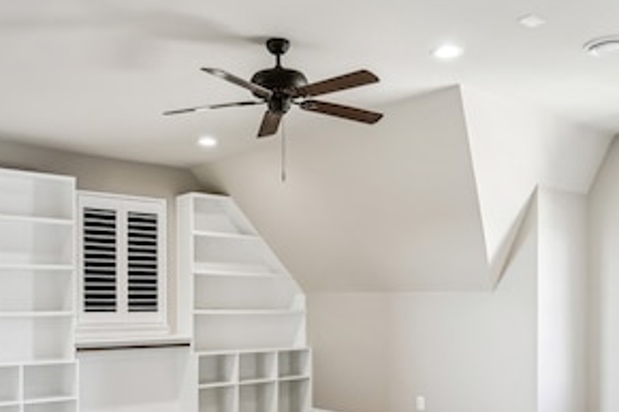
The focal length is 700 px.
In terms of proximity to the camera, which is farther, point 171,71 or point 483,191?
point 483,191

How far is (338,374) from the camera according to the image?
7.00m

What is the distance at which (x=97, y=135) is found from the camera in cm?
572

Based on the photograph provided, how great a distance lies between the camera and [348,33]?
370 centimetres

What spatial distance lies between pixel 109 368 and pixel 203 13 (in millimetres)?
3877

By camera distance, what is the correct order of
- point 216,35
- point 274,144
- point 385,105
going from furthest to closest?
point 274,144
point 385,105
point 216,35

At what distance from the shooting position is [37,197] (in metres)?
5.98

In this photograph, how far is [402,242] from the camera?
6.04 metres

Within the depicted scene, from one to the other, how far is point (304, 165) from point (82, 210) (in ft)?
6.71

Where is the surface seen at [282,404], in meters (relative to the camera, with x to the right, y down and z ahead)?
(-0.29, 2.12, 7.25)

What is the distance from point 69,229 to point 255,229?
6.45ft

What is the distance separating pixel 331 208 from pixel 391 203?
2.24 feet

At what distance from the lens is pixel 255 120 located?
209 inches

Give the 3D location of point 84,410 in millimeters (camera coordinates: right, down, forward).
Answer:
(-2009, 1827, 5998)

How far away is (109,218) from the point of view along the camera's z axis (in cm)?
645

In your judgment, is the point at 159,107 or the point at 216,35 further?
the point at 159,107

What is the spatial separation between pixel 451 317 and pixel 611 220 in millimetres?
1520

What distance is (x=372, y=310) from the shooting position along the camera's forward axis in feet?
22.2

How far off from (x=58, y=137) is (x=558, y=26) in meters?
3.94

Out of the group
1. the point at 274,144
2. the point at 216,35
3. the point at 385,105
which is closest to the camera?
the point at 216,35

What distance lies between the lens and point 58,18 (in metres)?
3.47

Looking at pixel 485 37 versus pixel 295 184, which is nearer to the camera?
pixel 485 37

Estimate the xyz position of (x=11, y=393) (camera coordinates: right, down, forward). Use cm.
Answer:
(-249, 157, 562)
